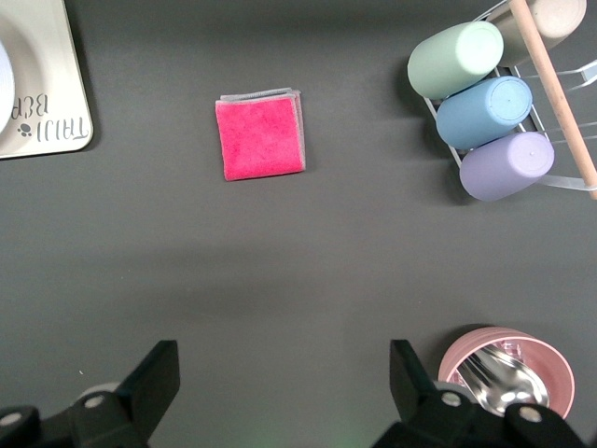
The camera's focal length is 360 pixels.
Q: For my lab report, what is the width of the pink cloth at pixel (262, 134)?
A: ~12.3 centimeters.
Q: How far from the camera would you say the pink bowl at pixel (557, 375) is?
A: ~54.2 centimeters.
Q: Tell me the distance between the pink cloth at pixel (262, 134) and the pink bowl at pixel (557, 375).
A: ~57.2 centimeters.
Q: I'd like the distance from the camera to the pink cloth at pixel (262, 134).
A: ~52.7 centimeters.
